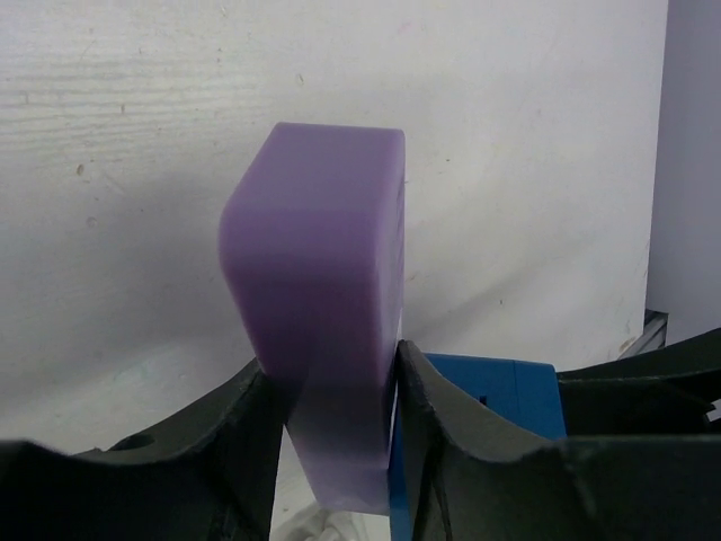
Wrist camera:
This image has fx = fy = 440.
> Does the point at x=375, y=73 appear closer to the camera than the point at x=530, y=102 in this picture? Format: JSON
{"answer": true}
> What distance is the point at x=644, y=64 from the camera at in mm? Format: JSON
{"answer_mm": 435}
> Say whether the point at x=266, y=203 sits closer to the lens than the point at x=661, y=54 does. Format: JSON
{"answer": true}
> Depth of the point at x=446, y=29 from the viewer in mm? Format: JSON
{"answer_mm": 256}
